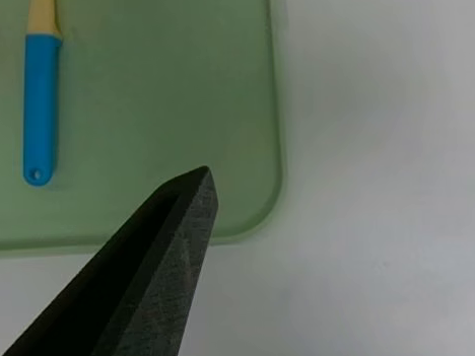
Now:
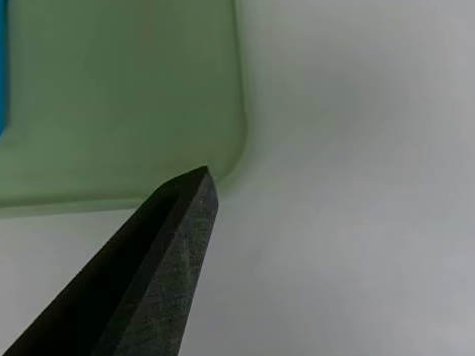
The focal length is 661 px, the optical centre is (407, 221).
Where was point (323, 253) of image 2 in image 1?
[350, 293]
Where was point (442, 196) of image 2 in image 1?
[463, 241]
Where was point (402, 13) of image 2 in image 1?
[429, 68]
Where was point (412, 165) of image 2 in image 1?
[436, 211]
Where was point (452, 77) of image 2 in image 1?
out of view
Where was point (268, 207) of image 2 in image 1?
[299, 249]
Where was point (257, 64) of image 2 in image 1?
[291, 114]
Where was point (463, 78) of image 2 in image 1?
out of view
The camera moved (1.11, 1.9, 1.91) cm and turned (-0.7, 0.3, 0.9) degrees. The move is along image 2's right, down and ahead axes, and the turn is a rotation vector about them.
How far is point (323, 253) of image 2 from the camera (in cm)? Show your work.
Match in image 1: (350, 293)
Lens distortion: small
Corrected for the turn = (350, 293) rotated by (0.7, -0.3, -0.9) degrees = (348, 286)
Parallax in y = 286 - 253 = 33 px
Pixels from centre = 286 - 221 = 65 px
Depth = (focal length · move down - pixels from centre · move ahead) / parallax = (661 · 1.9 - 65 · 1.91) / 33 = (1255.9 - 124.15) / 33 = 1131.75 / 33 = 34.3 cm
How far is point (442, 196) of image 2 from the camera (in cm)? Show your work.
Match in image 1: (463, 241)
Lens distortion: small
Corrected for the turn = (463, 241) rotated by (0.7, -0.3, -0.9) degrees = (460, 232)
Parallax in y = 232 - 196 = 36 px
Pixels from centre = 232 - 221 = 11 px
Depth = (focal length · move down - pixels from centre · move ahead) / parallax = (661 · 1.9 - 11 · 1.91) / 36 = (1255.9 - 21.01) / 36 = 1234.89 / 36 = 34.3 cm
